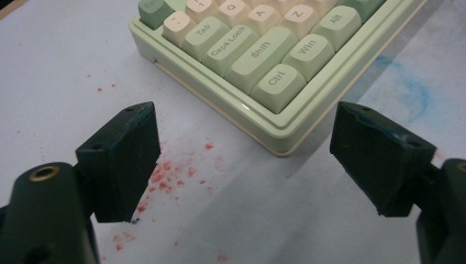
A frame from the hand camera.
Determine the physical width of the Ctrl key @ x=281, y=84. 0.022 m
From where this photo was taken, how far away is the Ctrl key @ x=281, y=84? 0.111 m
Kindly provide the distance between the keyboard @ x=269, y=57 and the Ctrl key @ x=281, y=84. 0.018 m
